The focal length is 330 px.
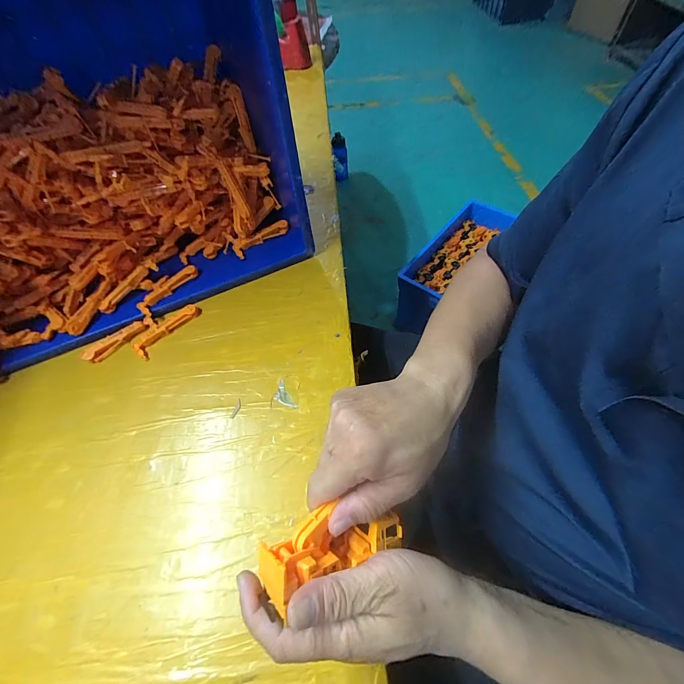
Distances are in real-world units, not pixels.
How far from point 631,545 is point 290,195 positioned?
21.46 inches

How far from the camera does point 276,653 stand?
0.194 m

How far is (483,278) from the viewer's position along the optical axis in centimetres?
35.6

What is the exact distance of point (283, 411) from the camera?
39.6 centimetres

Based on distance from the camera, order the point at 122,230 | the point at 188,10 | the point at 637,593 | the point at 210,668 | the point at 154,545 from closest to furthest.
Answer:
the point at 637,593, the point at 210,668, the point at 154,545, the point at 188,10, the point at 122,230

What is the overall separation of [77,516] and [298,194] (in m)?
0.452

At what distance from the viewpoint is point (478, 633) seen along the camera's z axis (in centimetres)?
20.5

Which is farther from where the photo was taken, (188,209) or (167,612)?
(188,209)

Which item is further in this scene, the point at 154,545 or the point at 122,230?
the point at 122,230

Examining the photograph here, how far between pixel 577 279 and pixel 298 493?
0.318 m

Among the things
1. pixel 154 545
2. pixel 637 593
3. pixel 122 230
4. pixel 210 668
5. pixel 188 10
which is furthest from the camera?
pixel 122 230

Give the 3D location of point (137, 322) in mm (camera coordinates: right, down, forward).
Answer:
(-288, -27, 469)

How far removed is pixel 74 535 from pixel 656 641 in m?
0.512

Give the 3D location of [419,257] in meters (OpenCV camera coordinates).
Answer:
(0.267, -0.290, 1.146)

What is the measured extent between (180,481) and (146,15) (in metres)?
0.576

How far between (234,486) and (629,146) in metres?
0.434

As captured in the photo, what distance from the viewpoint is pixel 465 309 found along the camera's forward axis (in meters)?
0.332

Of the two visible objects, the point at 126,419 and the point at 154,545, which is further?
the point at 126,419

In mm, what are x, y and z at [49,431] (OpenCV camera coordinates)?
(-350, 107, 397)

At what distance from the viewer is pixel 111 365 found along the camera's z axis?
0.449 metres

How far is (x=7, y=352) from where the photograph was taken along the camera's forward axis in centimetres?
45.1

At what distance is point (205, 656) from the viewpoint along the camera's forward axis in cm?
28.1

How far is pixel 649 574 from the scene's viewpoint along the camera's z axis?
0.215 metres
